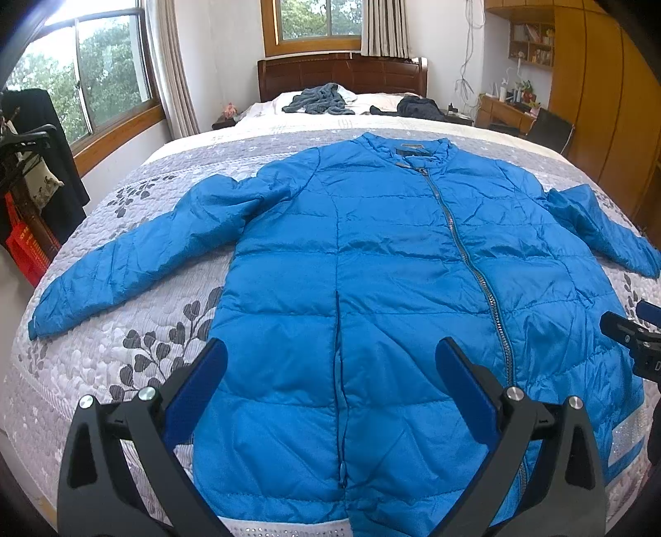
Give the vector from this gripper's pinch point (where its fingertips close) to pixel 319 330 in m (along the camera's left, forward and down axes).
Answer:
(0.009, 0.050, 0.006)

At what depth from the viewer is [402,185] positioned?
32.6cm

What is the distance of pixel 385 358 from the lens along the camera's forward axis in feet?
0.536

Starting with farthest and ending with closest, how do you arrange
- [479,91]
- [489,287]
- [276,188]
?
[479,91], [276,188], [489,287]

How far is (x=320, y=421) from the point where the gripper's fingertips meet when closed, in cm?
6.2

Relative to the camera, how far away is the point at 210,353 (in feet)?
0.306

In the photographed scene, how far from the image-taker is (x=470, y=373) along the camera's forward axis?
78mm

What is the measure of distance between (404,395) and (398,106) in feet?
3.128

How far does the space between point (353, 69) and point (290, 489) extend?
9.735 ft

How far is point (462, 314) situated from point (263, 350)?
0.153 m

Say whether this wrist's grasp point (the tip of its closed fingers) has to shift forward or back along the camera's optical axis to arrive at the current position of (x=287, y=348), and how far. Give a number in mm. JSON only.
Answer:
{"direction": "forward", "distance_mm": 43}

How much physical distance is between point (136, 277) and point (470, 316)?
32.9 cm

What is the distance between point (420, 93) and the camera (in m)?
2.139

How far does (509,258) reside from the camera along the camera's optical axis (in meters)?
0.218

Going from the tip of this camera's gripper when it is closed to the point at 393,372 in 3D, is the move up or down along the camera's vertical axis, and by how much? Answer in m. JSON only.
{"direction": "down", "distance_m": 0.031}

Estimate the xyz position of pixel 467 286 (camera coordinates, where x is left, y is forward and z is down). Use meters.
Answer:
(-0.116, 0.197, 0.011)

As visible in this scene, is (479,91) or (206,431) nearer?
(206,431)

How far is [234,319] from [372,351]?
0.108 meters

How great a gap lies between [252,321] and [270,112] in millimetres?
2336

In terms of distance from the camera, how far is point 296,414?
0.486ft

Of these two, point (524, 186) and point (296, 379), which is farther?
point (524, 186)

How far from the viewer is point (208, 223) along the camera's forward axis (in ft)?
0.837

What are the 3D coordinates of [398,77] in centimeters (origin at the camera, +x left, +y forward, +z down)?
(-70.1, 204.5, -207.5)

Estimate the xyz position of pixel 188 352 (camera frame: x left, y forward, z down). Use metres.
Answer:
(0.123, 0.187, 0.067)

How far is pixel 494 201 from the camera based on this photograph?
0.292 meters

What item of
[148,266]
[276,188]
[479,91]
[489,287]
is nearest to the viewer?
[489,287]

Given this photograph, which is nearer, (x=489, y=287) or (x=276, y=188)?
(x=489, y=287)
